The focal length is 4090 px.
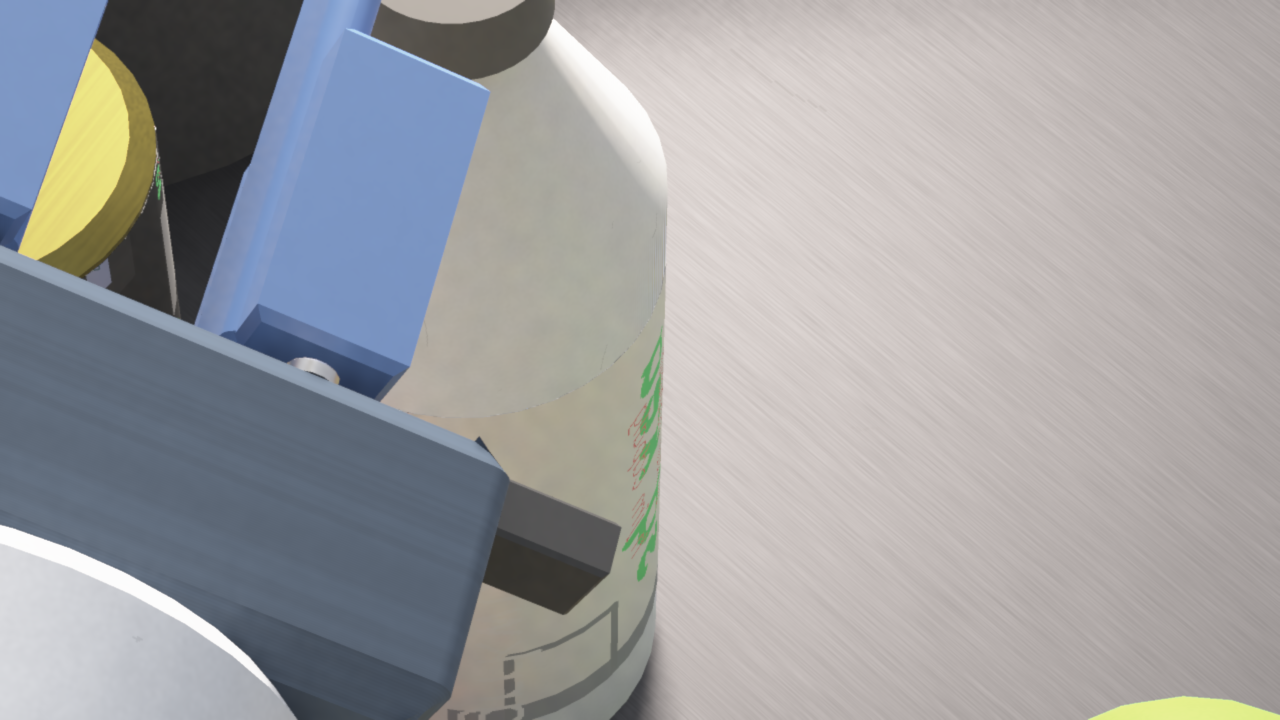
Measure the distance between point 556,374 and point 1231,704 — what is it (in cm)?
12.8

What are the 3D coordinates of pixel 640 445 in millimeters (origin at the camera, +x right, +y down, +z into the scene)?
(0, 14, 680)

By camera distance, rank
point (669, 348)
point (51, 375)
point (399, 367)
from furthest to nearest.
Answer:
1. point (669, 348)
2. point (399, 367)
3. point (51, 375)

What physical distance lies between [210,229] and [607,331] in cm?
18.2

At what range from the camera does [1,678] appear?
0.322m

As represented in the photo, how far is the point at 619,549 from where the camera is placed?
69.6 cm

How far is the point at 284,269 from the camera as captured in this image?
0.367 m

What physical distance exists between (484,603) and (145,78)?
149 mm

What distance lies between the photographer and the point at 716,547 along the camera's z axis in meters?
0.760

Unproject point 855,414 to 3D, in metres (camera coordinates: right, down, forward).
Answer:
(0.041, 0.010, 0.778)

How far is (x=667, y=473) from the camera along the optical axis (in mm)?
770

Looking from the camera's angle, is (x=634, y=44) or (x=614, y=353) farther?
(x=634, y=44)

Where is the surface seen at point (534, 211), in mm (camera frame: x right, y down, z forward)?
(-16, -23, 621)

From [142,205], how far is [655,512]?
0.111 metres

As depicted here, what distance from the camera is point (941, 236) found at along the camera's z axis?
2.637 feet

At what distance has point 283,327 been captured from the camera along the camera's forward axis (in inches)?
14.38

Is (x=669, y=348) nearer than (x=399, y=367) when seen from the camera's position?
No

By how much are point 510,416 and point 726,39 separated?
0.206m

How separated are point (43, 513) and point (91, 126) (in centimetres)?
32.8

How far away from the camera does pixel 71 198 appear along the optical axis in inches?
25.66

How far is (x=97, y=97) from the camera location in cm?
66.4

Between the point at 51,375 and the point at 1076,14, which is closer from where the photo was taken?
the point at 51,375

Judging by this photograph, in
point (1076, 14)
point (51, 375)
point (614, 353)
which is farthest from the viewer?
point (1076, 14)
